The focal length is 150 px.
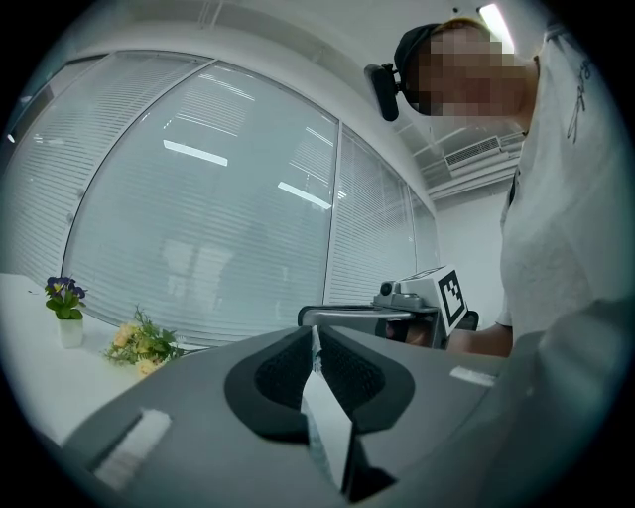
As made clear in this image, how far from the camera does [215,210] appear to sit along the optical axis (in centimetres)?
47.1

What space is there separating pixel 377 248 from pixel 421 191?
166.3 centimetres

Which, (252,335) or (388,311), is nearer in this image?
(388,311)

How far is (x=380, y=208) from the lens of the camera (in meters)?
1.076

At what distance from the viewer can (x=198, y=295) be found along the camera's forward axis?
0.408 metres

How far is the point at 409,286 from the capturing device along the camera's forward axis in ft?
0.546

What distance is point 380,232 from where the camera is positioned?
101.5cm

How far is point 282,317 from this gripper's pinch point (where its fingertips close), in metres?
0.506

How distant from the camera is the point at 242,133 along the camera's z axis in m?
0.547

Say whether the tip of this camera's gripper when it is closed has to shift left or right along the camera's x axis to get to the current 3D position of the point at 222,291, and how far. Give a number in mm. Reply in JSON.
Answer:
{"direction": "left", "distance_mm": 332}

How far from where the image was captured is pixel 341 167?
895mm

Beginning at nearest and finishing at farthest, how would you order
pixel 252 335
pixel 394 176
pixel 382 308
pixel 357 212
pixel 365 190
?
pixel 382 308 < pixel 252 335 < pixel 357 212 < pixel 365 190 < pixel 394 176

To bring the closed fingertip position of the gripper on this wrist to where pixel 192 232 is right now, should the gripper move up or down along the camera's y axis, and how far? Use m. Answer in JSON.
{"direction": "up", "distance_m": 0.123}

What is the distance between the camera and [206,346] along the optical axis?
15.23 inches

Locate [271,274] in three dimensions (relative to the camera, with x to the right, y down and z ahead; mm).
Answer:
(-178, 82, 557)

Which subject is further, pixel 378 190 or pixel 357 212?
pixel 378 190

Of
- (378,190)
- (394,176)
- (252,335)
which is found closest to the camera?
(252,335)

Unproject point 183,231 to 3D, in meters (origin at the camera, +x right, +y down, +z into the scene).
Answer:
(-0.453, -0.072, 0.401)

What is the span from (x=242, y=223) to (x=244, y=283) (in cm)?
22.0

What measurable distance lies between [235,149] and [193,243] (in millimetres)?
437

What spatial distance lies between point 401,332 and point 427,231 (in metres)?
2.111

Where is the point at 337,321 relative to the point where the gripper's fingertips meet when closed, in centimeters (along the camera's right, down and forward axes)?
(1.0, 0.7, 1.3)

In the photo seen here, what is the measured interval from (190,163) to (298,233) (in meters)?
0.529

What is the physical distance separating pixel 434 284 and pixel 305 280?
0.537 m

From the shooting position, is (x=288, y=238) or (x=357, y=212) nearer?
(x=288, y=238)

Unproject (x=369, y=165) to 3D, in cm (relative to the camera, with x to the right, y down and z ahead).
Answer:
(43.6, -74.0, 111.6)

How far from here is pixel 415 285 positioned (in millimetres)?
155
